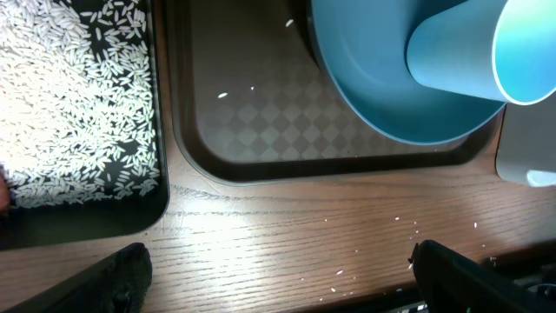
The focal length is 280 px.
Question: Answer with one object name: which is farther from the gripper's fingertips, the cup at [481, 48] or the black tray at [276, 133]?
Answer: cup

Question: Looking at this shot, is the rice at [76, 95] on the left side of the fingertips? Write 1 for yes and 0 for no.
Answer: 1

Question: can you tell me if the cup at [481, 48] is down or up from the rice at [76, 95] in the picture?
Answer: up

